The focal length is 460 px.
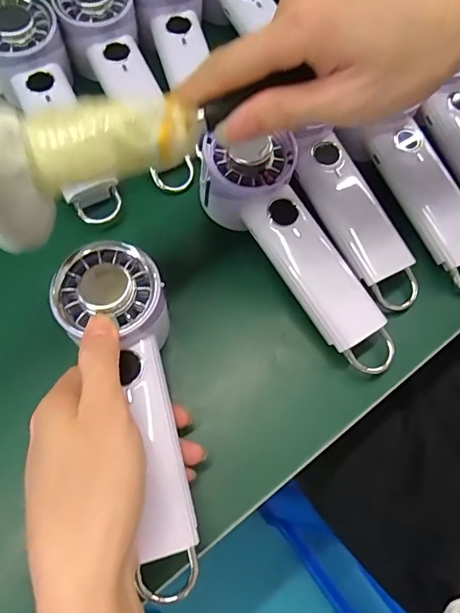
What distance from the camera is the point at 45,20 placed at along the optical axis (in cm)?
35.0

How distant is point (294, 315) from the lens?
0.319 m

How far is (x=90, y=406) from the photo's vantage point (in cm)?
21.1

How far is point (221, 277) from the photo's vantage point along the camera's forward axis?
1.091ft

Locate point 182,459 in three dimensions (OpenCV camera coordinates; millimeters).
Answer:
(-27, 86, 257)

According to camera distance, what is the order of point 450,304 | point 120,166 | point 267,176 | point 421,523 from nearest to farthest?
point 120,166 < point 267,176 < point 450,304 < point 421,523

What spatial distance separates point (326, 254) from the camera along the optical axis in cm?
30.9

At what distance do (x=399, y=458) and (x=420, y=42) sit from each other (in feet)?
1.048

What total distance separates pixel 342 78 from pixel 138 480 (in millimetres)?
201

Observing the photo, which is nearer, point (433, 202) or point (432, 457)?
point (433, 202)

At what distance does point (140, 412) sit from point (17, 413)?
2.045 ft

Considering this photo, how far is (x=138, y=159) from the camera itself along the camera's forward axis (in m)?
0.211

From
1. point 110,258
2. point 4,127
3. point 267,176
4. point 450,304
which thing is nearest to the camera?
point 4,127

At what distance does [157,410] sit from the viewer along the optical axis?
260mm

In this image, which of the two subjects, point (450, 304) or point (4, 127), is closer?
point (4, 127)

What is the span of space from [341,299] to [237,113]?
137 millimetres

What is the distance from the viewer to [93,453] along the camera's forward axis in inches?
7.80

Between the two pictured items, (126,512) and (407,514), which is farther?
(407,514)

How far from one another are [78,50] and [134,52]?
48mm

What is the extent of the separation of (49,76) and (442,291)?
1.117 ft

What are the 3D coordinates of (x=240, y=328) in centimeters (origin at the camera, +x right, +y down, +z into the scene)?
(0.8, 1.5, 32.2)

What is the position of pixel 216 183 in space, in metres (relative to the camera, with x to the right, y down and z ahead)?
(-0.009, -0.080, 0.297)

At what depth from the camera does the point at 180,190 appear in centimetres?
35.8
